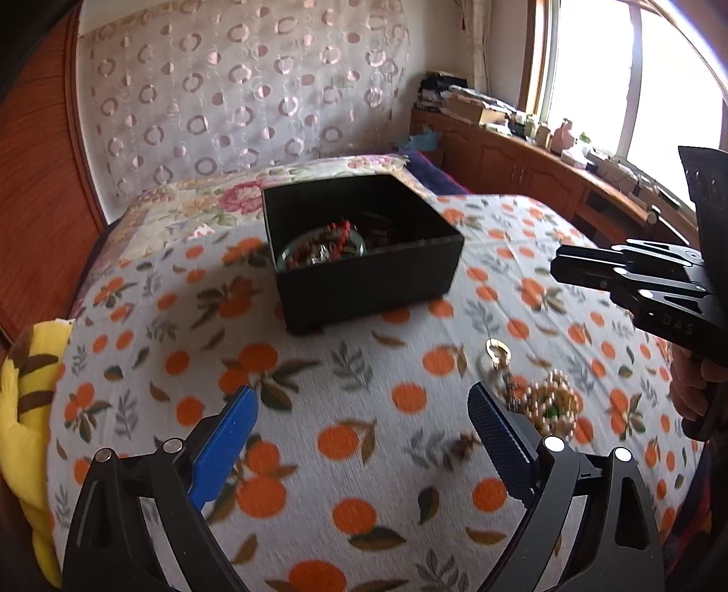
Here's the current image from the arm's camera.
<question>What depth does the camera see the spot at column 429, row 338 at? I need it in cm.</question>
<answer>18.9</answer>
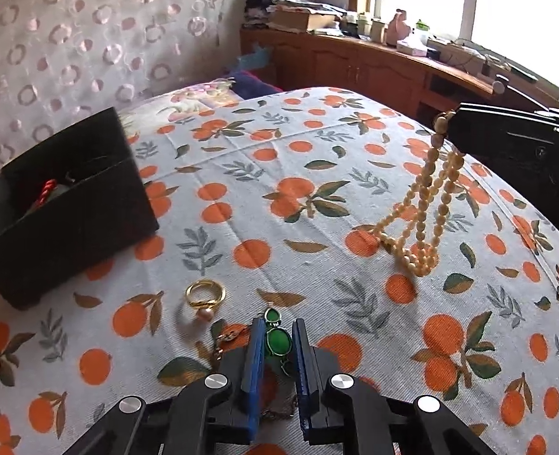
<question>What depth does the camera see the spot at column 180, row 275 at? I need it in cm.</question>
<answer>14.8</answer>
